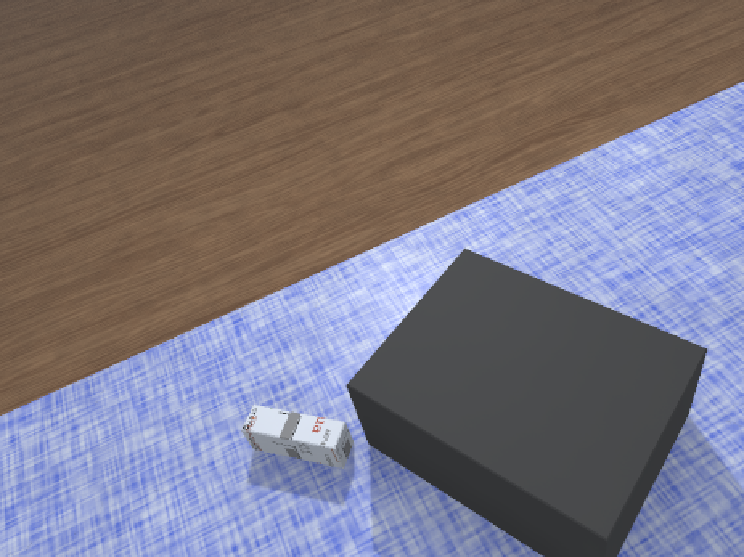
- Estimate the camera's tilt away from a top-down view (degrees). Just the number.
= 43
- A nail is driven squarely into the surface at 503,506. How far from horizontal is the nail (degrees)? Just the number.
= 0
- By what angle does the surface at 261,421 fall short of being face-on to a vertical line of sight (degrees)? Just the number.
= 0
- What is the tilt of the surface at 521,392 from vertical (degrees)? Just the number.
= 90
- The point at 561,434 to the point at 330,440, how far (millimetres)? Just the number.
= 145
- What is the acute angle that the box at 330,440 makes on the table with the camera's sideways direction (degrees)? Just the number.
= 18
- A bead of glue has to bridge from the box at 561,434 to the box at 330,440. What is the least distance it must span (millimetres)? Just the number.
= 10
